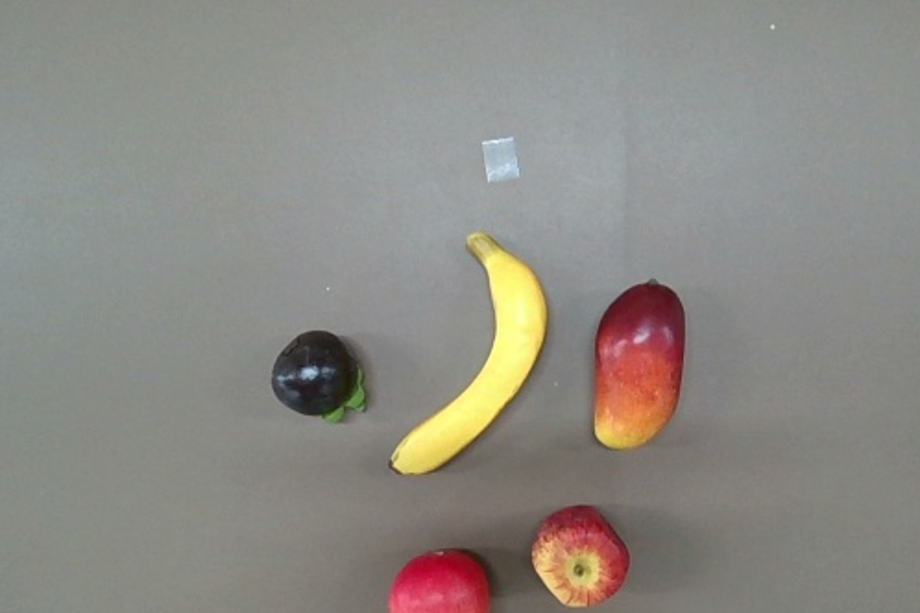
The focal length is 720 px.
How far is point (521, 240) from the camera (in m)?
0.535
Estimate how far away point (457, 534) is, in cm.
57.3
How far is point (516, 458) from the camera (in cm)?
56.2
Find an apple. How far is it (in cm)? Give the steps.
Position in the image: (579, 556)
Endpoints: (551, 515), (607, 599)
Size in pixels = sqrt((607 - 551)^2 + (599 - 515)^2) = 101 px
True size ≈ 7.3 cm
Depth = focal length * true size / size in pixels = 720 * 7.3 / 101 = 52.0 cm
